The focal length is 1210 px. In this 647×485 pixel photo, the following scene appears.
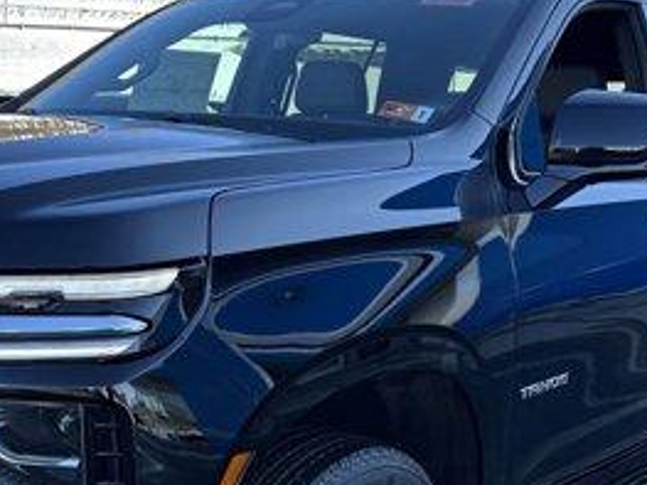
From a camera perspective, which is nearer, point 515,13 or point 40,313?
point 40,313

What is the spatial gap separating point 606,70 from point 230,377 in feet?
7.40

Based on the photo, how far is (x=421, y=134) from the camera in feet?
9.90

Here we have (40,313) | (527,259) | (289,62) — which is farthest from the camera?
(289,62)

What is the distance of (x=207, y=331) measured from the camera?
2.19m

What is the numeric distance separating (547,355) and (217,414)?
1283 mm

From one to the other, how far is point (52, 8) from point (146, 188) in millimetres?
57375

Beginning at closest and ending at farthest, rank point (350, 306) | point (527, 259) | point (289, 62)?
point (350, 306), point (527, 259), point (289, 62)

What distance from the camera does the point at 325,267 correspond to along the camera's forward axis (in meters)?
2.48

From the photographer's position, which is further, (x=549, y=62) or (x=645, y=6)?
(x=645, y=6)

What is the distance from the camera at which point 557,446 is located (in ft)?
11.1

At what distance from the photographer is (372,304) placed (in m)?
2.57

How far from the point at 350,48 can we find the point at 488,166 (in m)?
0.74

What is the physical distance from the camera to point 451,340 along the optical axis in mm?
2812

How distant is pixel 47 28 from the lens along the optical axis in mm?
48542

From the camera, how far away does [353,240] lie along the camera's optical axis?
2.57 m

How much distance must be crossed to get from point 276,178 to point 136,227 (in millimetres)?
454

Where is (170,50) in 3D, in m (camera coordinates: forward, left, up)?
(3.96, 0.50, 0.62)

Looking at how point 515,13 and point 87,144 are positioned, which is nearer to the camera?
point 87,144

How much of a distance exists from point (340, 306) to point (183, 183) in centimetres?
42

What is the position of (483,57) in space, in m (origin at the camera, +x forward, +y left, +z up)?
(3.34, -0.42, 0.49)

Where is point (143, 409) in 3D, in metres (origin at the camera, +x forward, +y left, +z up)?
(2.07, 0.31, -0.29)

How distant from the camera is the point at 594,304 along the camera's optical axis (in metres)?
3.42
